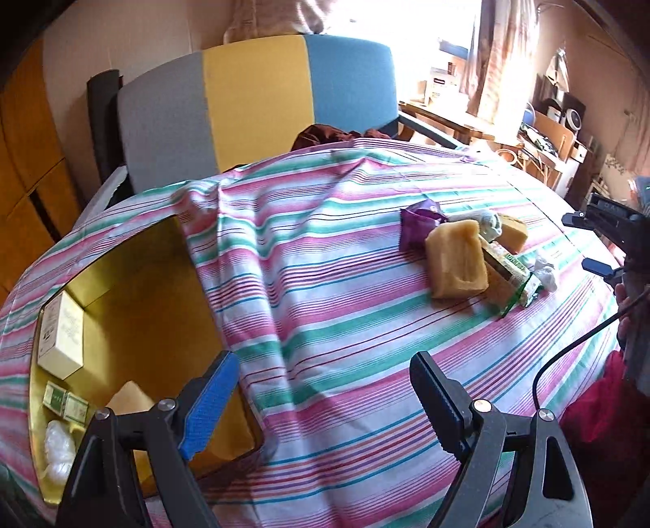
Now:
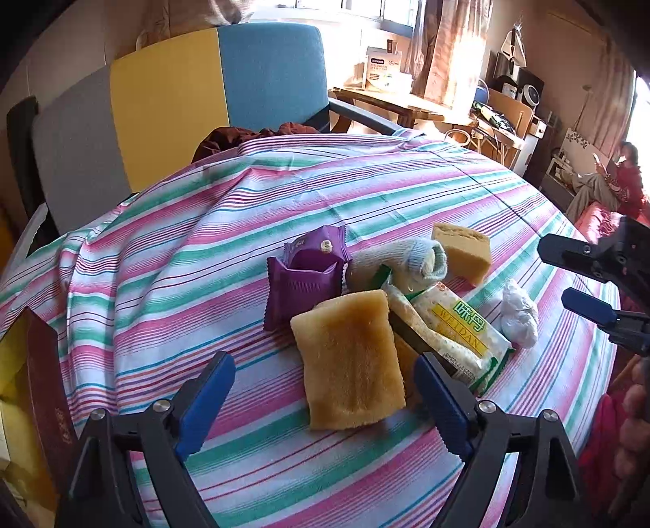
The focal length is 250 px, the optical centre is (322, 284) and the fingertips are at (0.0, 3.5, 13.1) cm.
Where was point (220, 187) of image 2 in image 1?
[344, 167]
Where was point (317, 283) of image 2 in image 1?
[433, 225]
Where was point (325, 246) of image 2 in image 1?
[433, 209]
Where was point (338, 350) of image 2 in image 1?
[456, 247]
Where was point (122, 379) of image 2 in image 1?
[290, 270]
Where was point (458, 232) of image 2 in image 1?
[506, 217]
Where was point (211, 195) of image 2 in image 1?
[336, 170]
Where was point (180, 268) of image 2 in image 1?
[329, 211]
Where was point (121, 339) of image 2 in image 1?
[285, 246]
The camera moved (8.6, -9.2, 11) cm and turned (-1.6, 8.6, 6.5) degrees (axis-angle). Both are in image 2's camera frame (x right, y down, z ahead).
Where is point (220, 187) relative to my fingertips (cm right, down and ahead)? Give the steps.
Same point in image 1: (344, 167)
Lens distortion: too large to triangulate
Depth by eye ~ 28.7 cm
Right of the camera ~ -13.3 cm
Down from the camera ~ -12.5 cm
From the fingertips = (right, down, depth) - fingertips = (-13.3, -12.5, 28.7) - (0.0, 3.5, 13.1) = (-13.3, -16.0, 15.6) cm
Between the fingers? no
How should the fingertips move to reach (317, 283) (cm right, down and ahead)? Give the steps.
Same point in image 1: (433, 225)
Lens distortion: too large to triangulate
Depth by eye ~ 18.1 cm
Right of the camera = (x - centre x) * depth / focal length = (317 - 322) * 18.1 / 250 = -0.4 cm
Down from the camera = (y - centre y) * depth / focal length = (283 - 284) * 18.1 / 250 = -0.1 cm
From the fingertips = (right, down, depth) - fingertips = (-0.4, -0.1, 18.1) - (0.0, 3.5, 13.1) = (-0.4, -3.6, 5.0) cm
Between the fingers? no
